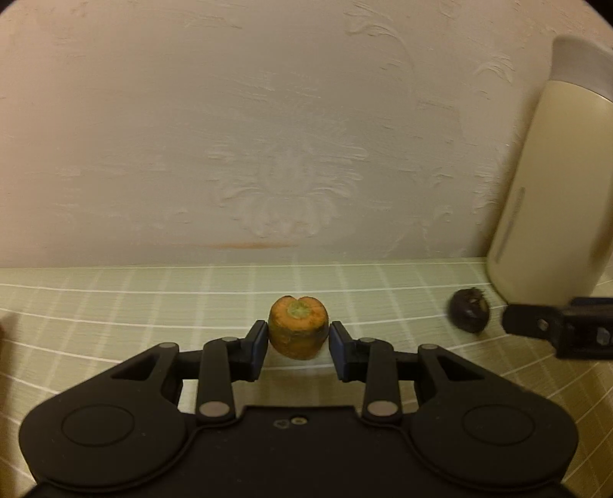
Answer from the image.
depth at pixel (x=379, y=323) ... 19 cm
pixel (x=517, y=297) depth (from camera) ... 20 cm
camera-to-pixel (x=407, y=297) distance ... 21 cm
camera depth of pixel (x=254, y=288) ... 21 cm
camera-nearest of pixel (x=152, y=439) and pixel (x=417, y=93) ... Pixel (x=152, y=439)
